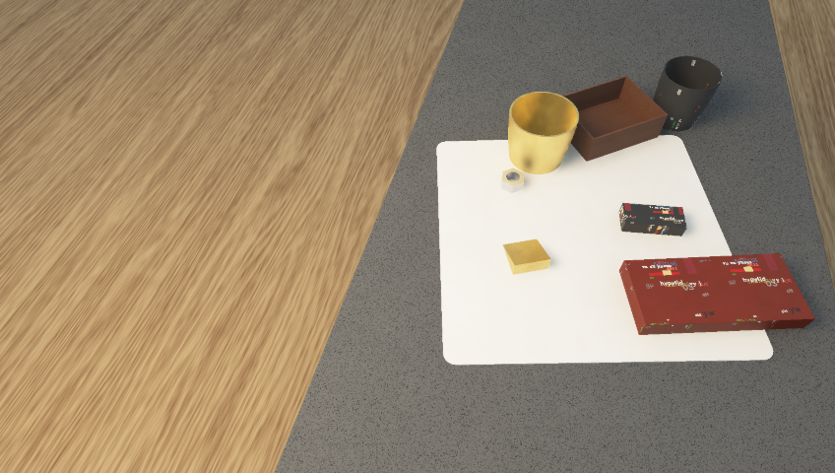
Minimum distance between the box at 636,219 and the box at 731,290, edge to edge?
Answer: About 2.0 inches
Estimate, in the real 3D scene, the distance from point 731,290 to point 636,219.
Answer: About 5.7 inches
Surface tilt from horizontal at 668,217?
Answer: About 0°
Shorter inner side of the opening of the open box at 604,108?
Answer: About 4.0 inches
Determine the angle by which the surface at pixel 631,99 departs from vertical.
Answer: About 0°
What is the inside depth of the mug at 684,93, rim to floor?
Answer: About 3.1 inches
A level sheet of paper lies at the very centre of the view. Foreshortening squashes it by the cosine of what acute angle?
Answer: About 36°
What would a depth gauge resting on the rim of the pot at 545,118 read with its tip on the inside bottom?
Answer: About 3.2 inches
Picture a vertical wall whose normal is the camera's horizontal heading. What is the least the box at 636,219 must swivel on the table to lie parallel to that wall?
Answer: About 8°
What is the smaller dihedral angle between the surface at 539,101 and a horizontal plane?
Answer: About 87°
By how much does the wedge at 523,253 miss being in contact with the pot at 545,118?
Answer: About 4.8 inches
